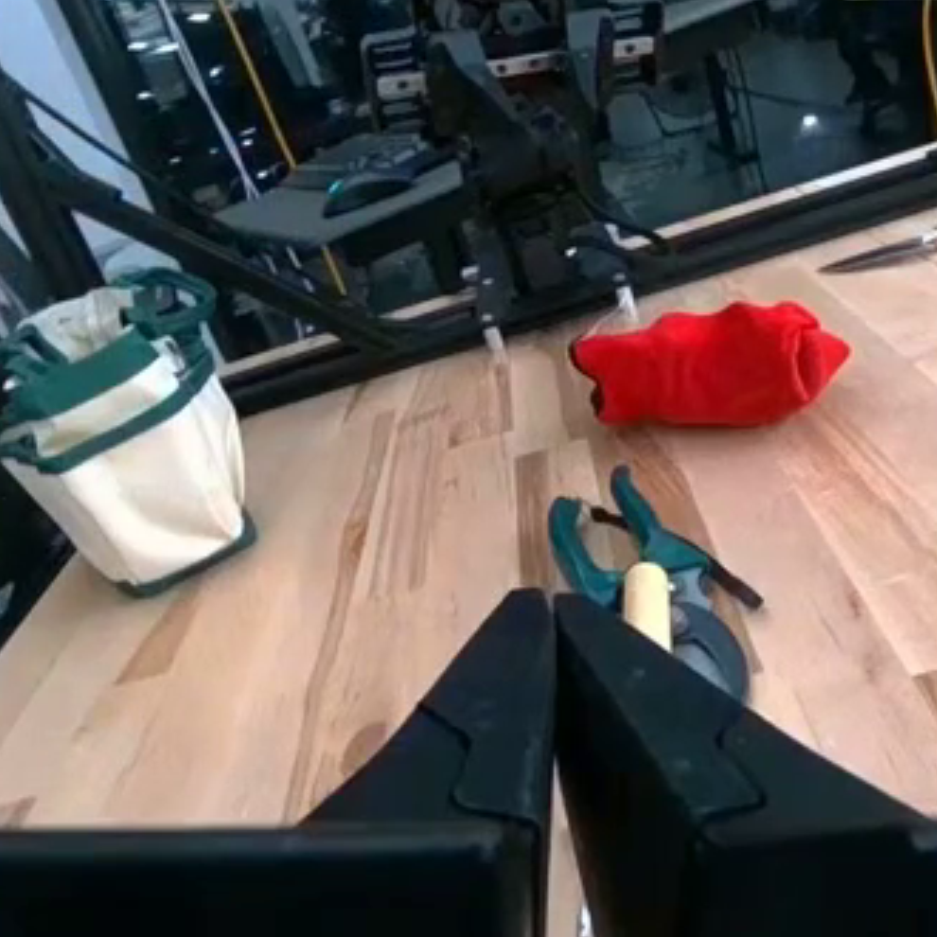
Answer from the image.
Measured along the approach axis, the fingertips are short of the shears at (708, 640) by 0.202 meters.
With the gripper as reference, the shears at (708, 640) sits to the right.
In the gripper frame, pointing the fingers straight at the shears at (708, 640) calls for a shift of 0.076 meters right and 0.126 meters down.
